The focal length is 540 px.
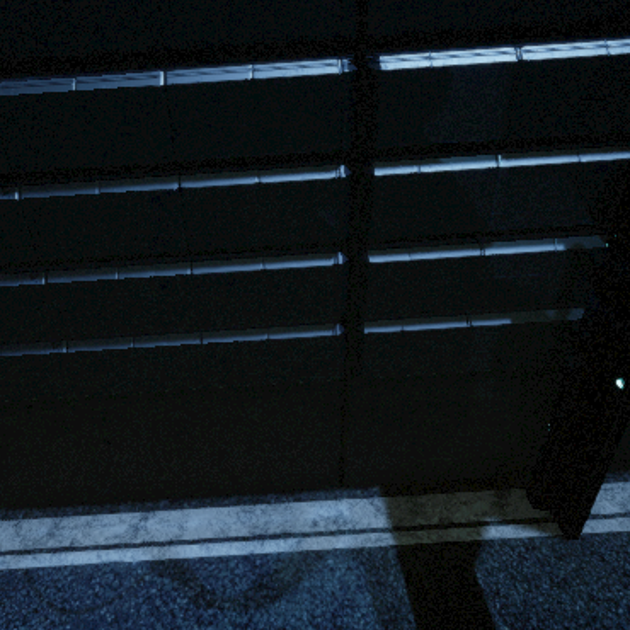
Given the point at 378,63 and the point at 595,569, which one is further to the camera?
the point at 595,569

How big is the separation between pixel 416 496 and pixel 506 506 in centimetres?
119

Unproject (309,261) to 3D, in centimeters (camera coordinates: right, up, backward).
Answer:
(-8, 57, -560)

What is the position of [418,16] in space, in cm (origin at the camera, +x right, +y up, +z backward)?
(85, 252, -449)

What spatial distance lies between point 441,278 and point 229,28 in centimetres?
325

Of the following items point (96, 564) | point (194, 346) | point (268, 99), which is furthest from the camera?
point (96, 564)

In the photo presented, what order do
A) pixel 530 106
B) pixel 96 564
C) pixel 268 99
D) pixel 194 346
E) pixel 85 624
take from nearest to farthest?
pixel 268 99, pixel 530 106, pixel 194 346, pixel 85 624, pixel 96 564

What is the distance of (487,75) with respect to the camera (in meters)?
4.67

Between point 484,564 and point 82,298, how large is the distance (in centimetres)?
588

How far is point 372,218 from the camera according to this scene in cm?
535

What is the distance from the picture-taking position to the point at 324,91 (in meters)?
4.55

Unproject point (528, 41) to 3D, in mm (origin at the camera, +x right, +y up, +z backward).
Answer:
(1851, 2415, -4823)

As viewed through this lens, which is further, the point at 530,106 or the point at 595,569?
the point at 595,569

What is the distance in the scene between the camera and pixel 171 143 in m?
4.63

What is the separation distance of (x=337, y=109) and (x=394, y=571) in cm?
566

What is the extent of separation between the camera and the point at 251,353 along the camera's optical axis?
6.19 metres

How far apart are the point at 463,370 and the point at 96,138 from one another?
4.79 meters

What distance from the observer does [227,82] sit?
4383 mm

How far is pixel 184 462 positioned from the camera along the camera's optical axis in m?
7.48

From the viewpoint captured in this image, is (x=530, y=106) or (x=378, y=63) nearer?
(x=378, y=63)

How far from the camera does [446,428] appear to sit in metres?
7.64

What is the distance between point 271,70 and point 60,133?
192 cm

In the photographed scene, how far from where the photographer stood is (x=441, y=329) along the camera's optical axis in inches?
248
